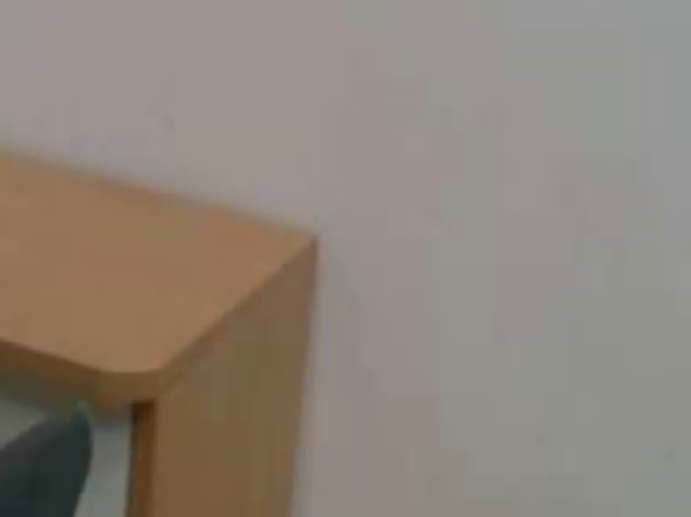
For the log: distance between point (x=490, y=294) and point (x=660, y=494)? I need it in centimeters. roughly 19.8 cm
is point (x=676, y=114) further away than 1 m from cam no
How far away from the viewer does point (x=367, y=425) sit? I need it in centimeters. roughly 73.5 cm
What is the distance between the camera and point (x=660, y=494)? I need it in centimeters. roughly 67.8 cm
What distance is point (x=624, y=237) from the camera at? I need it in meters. roughly 0.656 m
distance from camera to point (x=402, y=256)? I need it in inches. roughly 27.7 in
